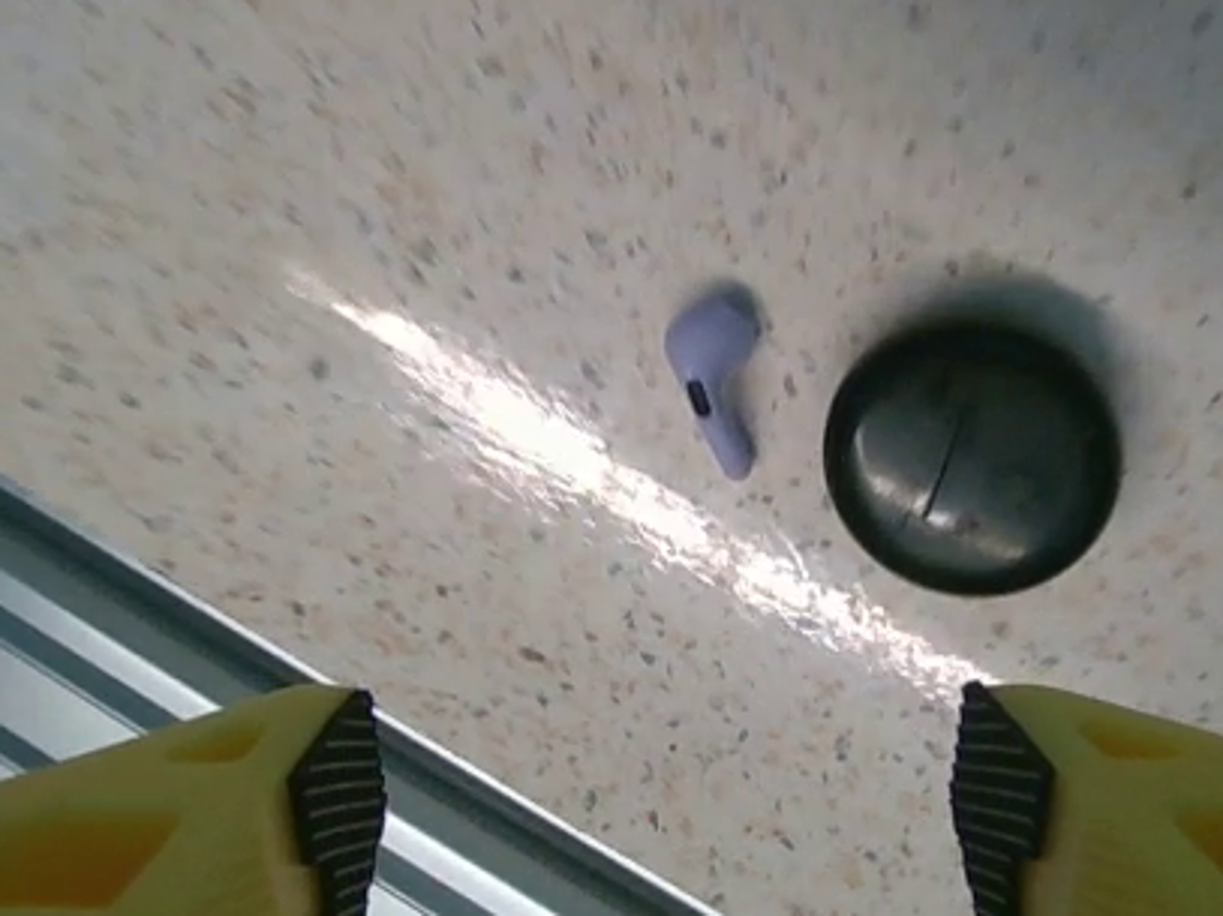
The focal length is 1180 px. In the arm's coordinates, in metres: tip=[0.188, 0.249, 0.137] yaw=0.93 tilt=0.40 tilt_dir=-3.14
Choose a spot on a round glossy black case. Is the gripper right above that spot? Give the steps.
Round glossy black case: at (972, 454)
Spot straight below the gripper: (824, 419)
Error right in the picture ≈ 0.024 m
Error up in the picture ≈ -0.004 m
Picture right, in the arm's axes = (cos(yaw), sin(yaw)) = (cos(0.93), sin(0.93)) = (0.598, 0.802)
Picture up, in the arm's axes = (-sin(yaw), cos(yaw)) = (-0.802, 0.598)
Move = error right × picture right + error up × picture up = 0.024 × (0.598, 0.802) + (-0.004) × (-0.802, 0.598) = (0.018, 0.017) m
Goal = tip + move = (0.188, 0.249) + (0.018, 0.017) = (0.206, 0.266) m
Length of the move = √(0.018² + 0.017²) = 0.025 m
Lined up (within 0.02 m)? 0.025 ≥ 0.02, so no
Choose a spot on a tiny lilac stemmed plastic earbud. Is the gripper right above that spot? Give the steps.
Tiny lilac stemmed plastic earbud: at (713, 379)
Spot straight below the gripper: (824, 419)
Error right in the picture ≈ -0.021 m
Error up in the picture ≈ 0.004 m
Picture right, in the arm's axes = (cos(yaw), sin(yaw)) = (cos(0.93), sin(0.93)) = (0.598, 0.802)
Picture up, in the arm's axes = (-sin(yaw), cos(yaw)) = (-0.802, 0.598)
Move = error right × picture right + error up × picture up = -0.021 × (0.598, 0.802) + 0.004 × (-0.802, 0.598) = (-0.016, -0.014) m
Goal = tip + move = (0.188, 0.249) + (-0.016, -0.014) = (0.172, 0.235) m
Length of the move = √((-0.016)² + (-0.014)²) = 0.021 m
Lined up (within 0.02 m)? 0.021 ≥ 0.02, so no
